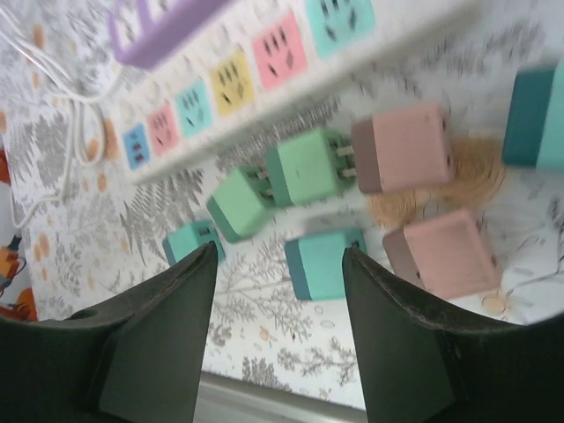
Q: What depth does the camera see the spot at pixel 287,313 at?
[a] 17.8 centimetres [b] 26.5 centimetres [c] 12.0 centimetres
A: b
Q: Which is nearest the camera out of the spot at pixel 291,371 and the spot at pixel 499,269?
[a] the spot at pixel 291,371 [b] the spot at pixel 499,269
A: b
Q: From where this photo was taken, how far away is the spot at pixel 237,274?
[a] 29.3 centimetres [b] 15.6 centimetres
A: a
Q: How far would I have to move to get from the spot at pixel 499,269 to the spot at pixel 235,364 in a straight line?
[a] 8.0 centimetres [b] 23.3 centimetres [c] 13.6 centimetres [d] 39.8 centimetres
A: b
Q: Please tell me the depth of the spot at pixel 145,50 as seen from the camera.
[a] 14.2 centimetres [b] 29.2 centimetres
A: b
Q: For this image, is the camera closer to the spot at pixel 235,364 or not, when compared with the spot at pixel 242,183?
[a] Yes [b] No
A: b
